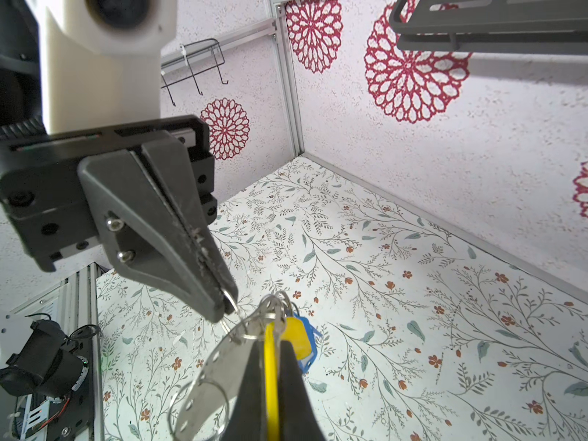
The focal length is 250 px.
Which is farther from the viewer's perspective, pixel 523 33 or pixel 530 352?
pixel 530 352

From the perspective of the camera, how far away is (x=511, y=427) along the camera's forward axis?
0.330 metres

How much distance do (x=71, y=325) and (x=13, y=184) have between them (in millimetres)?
643

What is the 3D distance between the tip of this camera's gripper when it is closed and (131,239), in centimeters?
8.5

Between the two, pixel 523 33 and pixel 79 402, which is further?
pixel 79 402

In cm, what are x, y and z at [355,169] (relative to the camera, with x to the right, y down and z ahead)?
(17.7, -14.1, 74.0)

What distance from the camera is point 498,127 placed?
428mm

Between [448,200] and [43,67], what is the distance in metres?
0.638

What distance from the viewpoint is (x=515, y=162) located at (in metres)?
0.435

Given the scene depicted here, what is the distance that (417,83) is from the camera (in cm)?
48.7

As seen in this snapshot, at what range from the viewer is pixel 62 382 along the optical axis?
397 mm

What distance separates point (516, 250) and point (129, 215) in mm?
631

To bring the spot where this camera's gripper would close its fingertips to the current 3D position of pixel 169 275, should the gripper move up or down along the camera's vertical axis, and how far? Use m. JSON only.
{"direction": "up", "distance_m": 0.024}

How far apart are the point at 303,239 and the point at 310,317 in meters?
0.181

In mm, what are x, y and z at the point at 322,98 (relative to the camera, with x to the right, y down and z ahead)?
(77, -325, 702)

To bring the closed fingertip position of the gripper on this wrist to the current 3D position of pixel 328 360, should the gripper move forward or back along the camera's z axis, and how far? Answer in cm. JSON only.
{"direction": "forward", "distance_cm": 31.2}

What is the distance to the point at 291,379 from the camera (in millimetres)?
73

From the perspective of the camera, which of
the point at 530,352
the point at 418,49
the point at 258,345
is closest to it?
the point at 258,345

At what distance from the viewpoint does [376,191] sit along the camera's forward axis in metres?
0.670

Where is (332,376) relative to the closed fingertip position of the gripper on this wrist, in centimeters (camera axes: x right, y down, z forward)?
(6.6, 17.6, 29.7)

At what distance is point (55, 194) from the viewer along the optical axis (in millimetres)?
95

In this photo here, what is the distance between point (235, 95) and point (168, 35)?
0.675m

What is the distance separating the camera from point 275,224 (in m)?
0.645

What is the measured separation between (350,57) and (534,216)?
1.497 feet

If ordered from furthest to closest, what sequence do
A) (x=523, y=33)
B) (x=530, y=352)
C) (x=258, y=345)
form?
(x=530, y=352), (x=523, y=33), (x=258, y=345)

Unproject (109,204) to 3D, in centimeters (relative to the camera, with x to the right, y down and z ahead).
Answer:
(-7.7, -0.6, 9.7)
